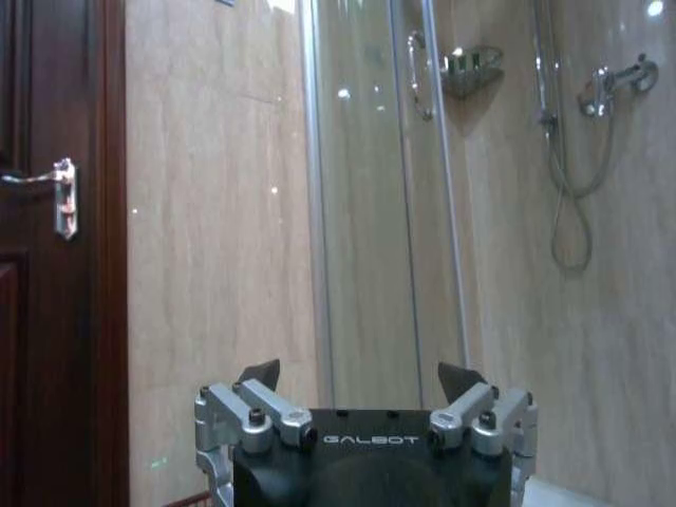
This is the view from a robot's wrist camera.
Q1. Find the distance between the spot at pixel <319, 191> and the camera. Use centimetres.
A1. Approximately 109.7 centimetres.

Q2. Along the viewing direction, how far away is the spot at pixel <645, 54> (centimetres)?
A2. Approximately 109.7 centimetres.

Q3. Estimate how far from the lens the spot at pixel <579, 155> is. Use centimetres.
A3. Approximately 123.9 centimetres.

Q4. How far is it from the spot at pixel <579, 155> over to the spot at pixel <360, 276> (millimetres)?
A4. Approximately 919 millimetres.

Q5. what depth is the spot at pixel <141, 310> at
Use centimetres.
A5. Approximately 81.5 centimetres.

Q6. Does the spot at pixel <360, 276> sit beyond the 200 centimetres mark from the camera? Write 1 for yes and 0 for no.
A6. 0

